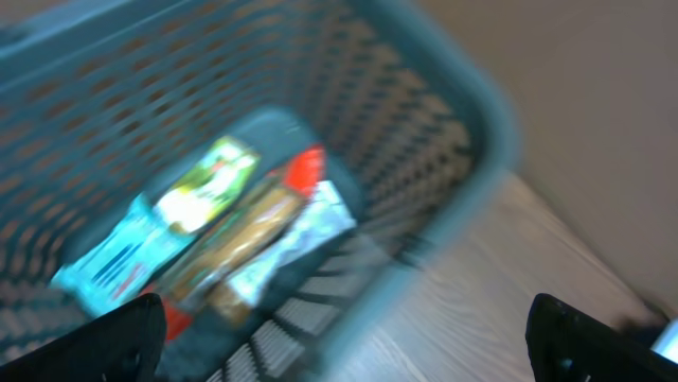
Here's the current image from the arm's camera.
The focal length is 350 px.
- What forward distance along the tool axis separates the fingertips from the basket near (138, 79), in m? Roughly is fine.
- Around 0.25 metres to go.
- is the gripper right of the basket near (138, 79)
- yes
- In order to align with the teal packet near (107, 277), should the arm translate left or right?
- Left for the teal packet near (107, 277).
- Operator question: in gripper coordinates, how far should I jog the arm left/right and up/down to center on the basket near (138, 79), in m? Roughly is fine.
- You'd move 0.18 metres left and 0.03 metres up.
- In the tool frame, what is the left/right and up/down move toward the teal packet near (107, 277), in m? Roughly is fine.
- Shift 0.26 metres left and 0.18 metres down.
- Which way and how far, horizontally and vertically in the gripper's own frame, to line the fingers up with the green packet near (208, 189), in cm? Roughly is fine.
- Move 17 centimetres left and 11 centimetres down.
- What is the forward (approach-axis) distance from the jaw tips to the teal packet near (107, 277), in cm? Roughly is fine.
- 23 centimetres or so.
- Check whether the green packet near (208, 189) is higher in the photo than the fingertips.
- Yes.
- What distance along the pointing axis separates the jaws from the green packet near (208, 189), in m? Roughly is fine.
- Still 0.32 metres.
